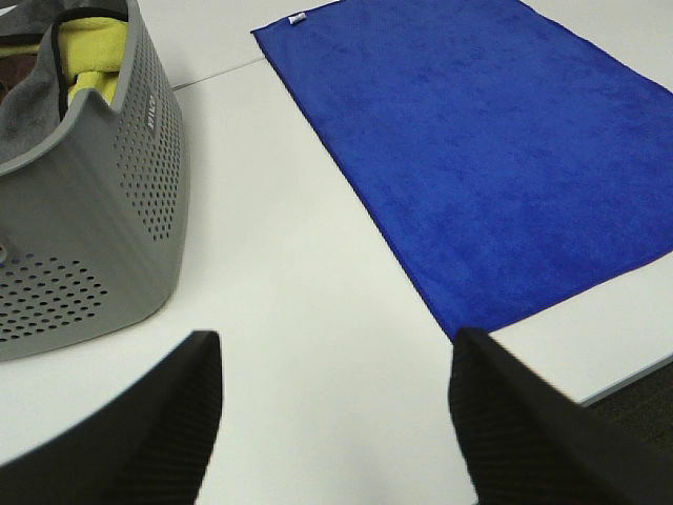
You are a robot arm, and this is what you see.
(1) I'm trying to figure out if the yellow-green cloth at [89, 58] or the spot at pixel [565, 304] is closer to the camera. Which?
Solution: the spot at pixel [565, 304]
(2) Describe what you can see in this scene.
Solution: A blue cloth lies spread out flat on a white table, with a small white tag at its far left corner. To the left is a grey plastic basket with small holes, holding yellow, grey and brown fabric. Two dark gripper fingers show at the bottom of the photo.
(3) What's the distance to the spot at pixel [613, 310] from the camera position? No need to be exact. Spell it out.
Solution: thirty-nine centimetres
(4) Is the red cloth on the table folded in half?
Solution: The cloth on the table is blue, not red, and it is spread out flat.
